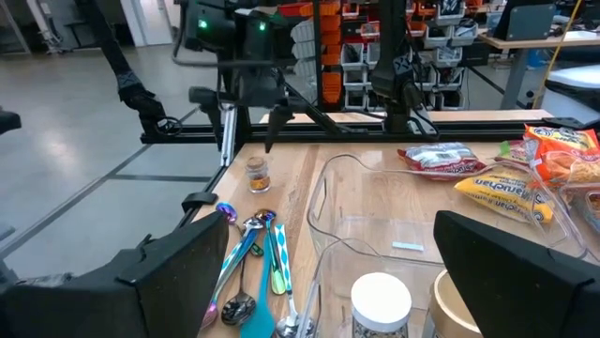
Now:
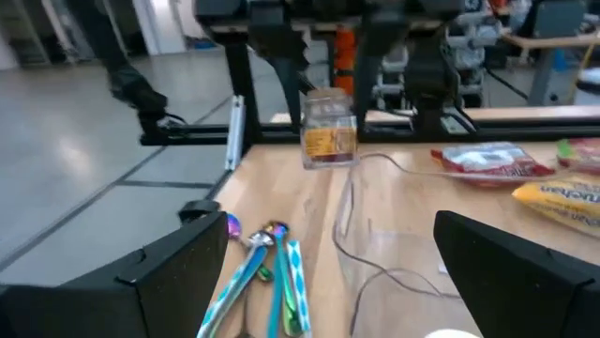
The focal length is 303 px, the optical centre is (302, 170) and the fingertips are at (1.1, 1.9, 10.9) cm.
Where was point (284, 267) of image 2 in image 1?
[272, 244]
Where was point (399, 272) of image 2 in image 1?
[364, 249]
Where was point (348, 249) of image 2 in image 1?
[322, 230]
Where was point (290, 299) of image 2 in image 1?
[276, 268]
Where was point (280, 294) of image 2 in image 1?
[269, 264]
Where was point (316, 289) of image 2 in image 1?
[297, 261]
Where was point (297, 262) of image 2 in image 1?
[282, 240]
